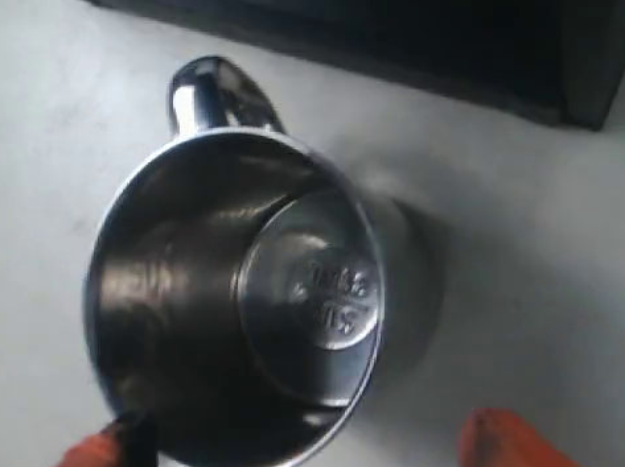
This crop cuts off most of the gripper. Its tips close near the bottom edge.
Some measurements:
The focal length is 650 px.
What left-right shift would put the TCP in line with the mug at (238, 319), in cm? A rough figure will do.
Left by 3 cm.
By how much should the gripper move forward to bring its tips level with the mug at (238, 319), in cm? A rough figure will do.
~10 cm.
